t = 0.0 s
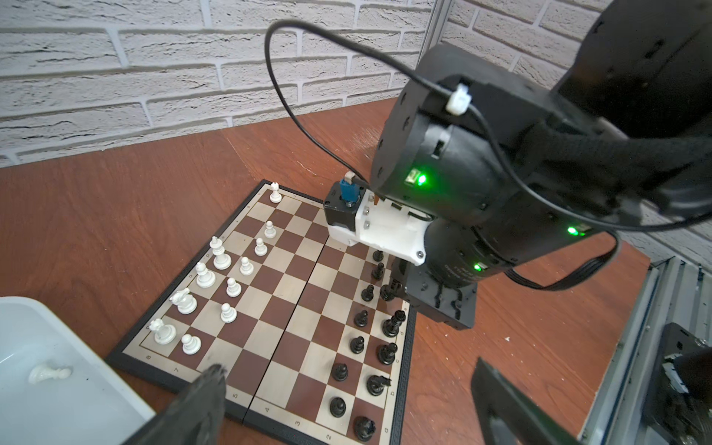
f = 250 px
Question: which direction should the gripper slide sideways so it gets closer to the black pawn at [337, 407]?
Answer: Left.

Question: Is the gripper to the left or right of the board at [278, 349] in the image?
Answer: Right.

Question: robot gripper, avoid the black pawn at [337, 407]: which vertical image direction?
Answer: Up.

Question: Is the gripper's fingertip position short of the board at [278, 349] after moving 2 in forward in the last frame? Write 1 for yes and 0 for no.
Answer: 1

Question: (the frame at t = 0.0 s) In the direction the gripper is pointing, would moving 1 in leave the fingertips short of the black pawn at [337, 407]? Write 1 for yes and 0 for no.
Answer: 1

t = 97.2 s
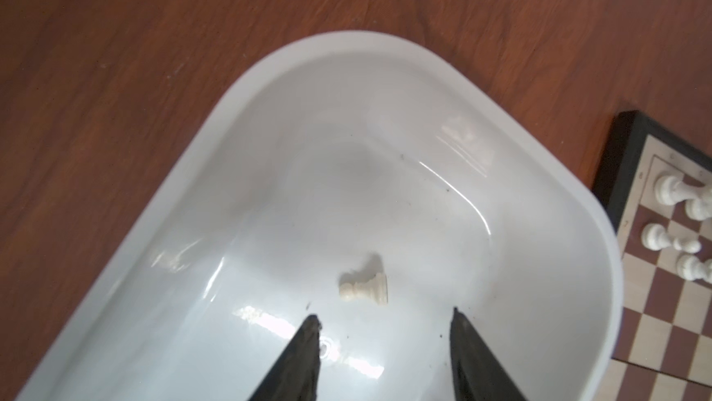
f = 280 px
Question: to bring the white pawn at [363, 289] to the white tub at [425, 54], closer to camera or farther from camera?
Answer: Closer.

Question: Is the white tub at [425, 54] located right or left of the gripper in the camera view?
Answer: Right.

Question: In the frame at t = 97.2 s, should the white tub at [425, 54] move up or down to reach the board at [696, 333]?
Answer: Down.

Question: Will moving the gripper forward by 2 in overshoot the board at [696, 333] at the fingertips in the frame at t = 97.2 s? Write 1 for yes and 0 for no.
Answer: 0

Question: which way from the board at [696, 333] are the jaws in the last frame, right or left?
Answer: Left.

